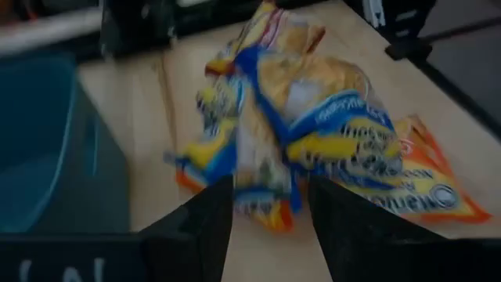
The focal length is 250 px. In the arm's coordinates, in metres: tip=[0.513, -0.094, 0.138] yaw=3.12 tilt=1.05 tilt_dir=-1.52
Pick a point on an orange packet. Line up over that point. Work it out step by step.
Orange packet: at (423, 188)
Going straight down, the gripper lands at: (286, 267)
Gap right in the picture ≈ 0.116 m
Gap up in the picture ≈ 0.048 m
Picture right, in the arm's axes = (cos(yaw), sin(yaw)) = (cos(3.12), sin(3.12)) = (-1.000, 0.022)
Picture up, in the arm's axes = (-sin(yaw), cos(yaw)) = (-0.022, -1.000)
Move = gap right × picture right + gap up × picture up = 0.116 × (-1.000, 0.022) + 0.048 × (-0.022, -1.000) = (-0.117, -0.045) m
Target = tip + move = (0.513, -0.094) + (-0.117, -0.045) = (0.396, -0.139) m
Length of the move = √((-0.117)² + (-0.045)²) = 0.125 m
Lined up already (within 0.02 m)? 0.125 ≥ 0.02, so no
